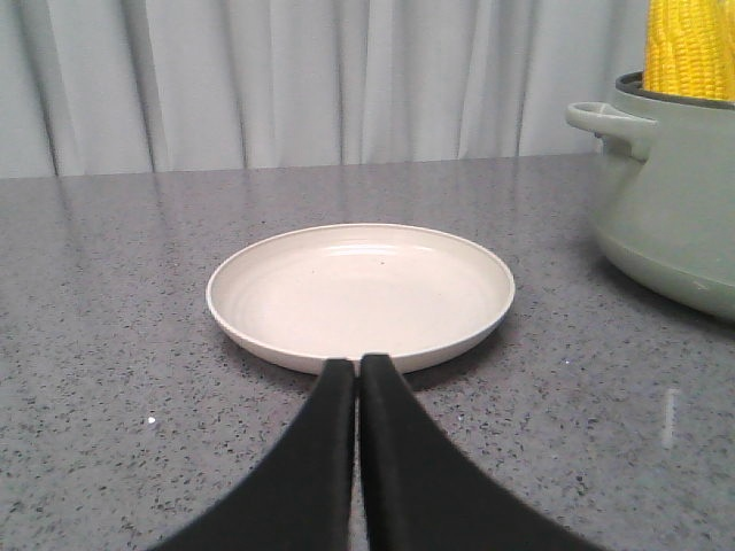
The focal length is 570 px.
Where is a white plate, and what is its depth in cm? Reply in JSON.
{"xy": [310, 295], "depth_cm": 39.3}
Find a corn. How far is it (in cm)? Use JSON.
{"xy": [690, 43], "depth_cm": 37.0}
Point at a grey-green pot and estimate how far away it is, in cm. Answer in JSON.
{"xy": [662, 215], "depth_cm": 34.4}
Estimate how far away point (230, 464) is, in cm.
25.9
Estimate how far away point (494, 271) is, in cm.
38.1
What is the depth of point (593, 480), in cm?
24.4
